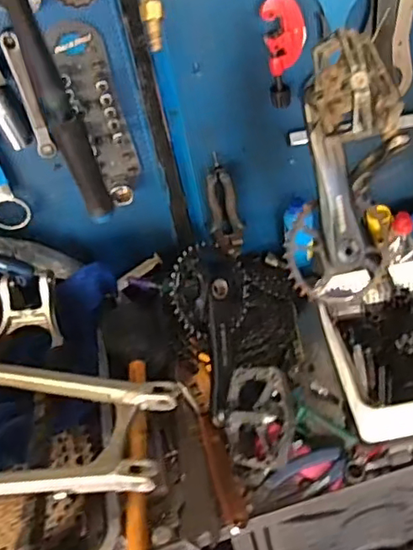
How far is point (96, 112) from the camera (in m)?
0.706
